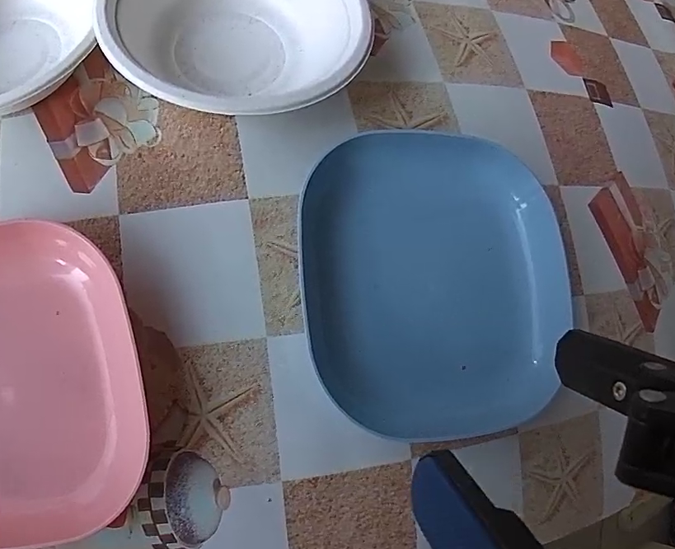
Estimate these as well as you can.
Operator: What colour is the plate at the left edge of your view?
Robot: It is pink.
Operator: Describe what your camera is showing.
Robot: Two shallow plates, one blue and one pink, and two white bowls sit on a checkered tablecloth printed with starfish and gift boxes, with my open gripper at the lower right.
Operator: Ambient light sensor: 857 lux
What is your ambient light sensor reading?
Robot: 857 lux
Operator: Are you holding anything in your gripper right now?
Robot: No, my gripper is open with nothing held between its fingers.
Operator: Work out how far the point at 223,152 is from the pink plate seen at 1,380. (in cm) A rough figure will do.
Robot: 15 cm
